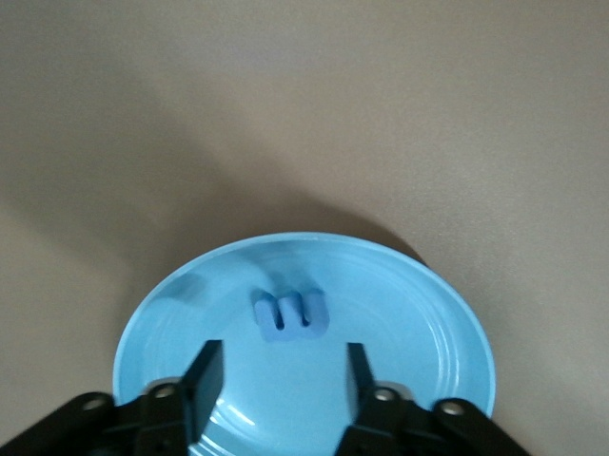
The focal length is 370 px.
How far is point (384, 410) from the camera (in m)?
0.107
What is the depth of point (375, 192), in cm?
18.0
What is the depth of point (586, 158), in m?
0.174
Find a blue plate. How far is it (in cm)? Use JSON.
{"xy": [282, 404], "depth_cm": 22.0}
